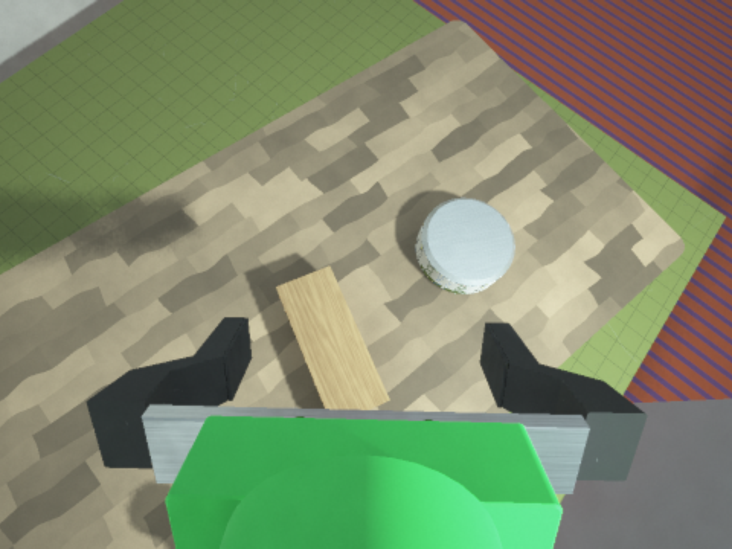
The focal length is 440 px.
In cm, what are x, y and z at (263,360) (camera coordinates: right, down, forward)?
(-8.8, 7.4, 37.0)

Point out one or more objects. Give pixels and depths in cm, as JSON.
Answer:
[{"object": "can", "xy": [464, 246], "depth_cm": 38.2}, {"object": "block", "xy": [331, 342], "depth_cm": 34.1}]

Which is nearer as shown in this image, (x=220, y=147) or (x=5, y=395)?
(x=5, y=395)

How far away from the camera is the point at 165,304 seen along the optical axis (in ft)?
1.24

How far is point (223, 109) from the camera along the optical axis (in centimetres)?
44.4

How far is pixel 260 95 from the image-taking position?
45.4 cm

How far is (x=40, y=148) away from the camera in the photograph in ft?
1.35

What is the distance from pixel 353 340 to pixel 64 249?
27.1 cm

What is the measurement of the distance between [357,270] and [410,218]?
0.08 m

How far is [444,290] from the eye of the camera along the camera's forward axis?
40.5 centimetres

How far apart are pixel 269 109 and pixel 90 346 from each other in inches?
11.02

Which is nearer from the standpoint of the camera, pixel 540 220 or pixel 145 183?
pixel 145 183

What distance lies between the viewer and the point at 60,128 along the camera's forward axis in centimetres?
42.0

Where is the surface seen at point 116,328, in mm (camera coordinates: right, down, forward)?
(-211, 46, 367)

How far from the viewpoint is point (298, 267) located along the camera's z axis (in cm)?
39.9

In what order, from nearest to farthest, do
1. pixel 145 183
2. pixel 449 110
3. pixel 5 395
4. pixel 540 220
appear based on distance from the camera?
pixel 5 395
pixel 145 183
pixel 540 220
pixel 449 110

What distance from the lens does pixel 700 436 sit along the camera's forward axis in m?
0.69

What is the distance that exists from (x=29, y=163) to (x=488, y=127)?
0.46 m
